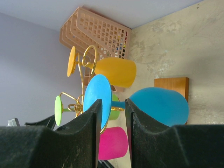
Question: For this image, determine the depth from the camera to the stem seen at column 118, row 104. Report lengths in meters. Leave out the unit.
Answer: 0.197

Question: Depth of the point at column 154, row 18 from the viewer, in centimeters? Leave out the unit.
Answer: 56.0

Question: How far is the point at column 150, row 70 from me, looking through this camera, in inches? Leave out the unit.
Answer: 22.0

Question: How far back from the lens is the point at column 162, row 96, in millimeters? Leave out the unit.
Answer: 224

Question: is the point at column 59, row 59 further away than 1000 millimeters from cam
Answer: no

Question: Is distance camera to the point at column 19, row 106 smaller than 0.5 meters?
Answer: no

